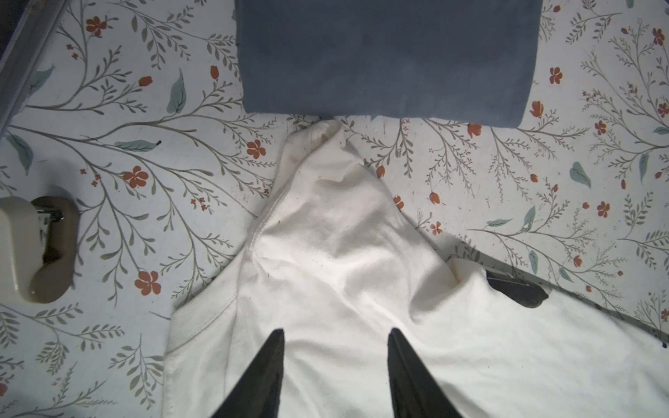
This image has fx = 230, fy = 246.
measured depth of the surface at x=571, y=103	24.2 centimeters
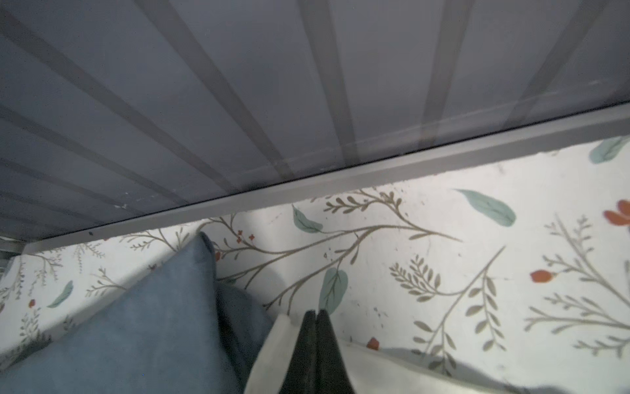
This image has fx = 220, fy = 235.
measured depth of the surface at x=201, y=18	8.7 centimeters
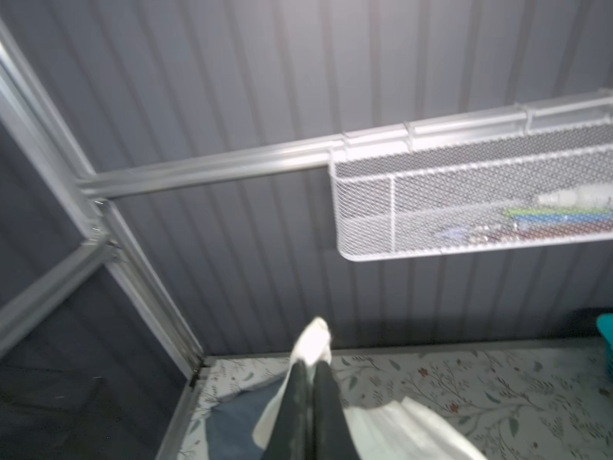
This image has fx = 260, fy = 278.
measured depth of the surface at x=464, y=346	57.8 centimeters
